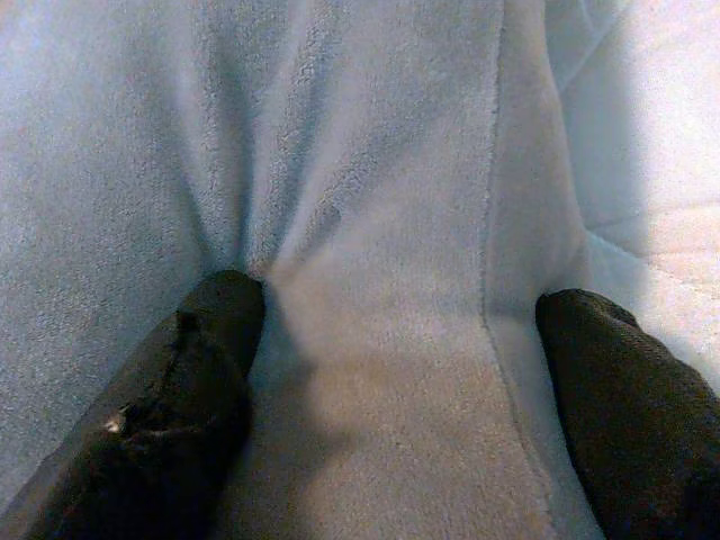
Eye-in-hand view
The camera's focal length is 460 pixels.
Depth of point 495,307 from the viewer? (in cm) No need to be exact. Don't use digits.
Answer:
Eight centimetres
Depth of point 108,32 from the viewer? (in cm) No need to be exact. Don't use digits.
Answer:
Nine centimetres
Depth of point 118,309 from the viewer? (in cm) No need to be exact. Don't use digits.
Answer:
Nine centimetres
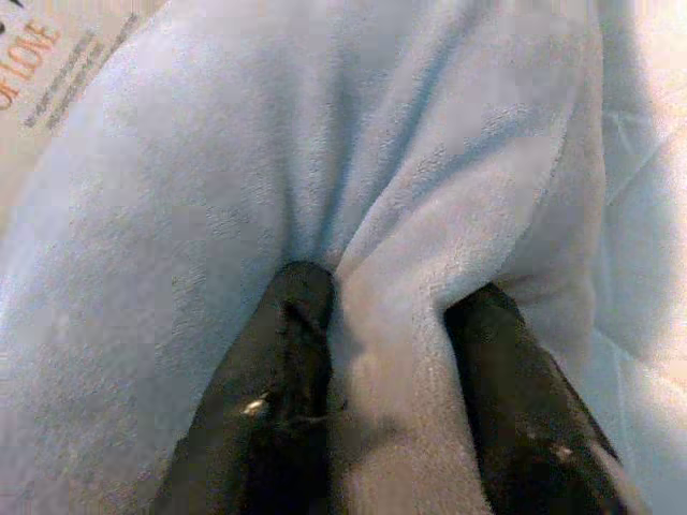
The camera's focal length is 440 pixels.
Depth of point 625,149 from the viewer? (in cm) No need to be exact. Don't use digits.
Answer:
Eighteen centimetres
Depth of point 142,254 from the viewer? (in cm) No need to be exact. Don't use digits.
Answer:
Eight centimetres
Depth of point 260,114 from the viewer? (in cm) No need to be exact. Don't use digits.
Answer:
Ten centimetres
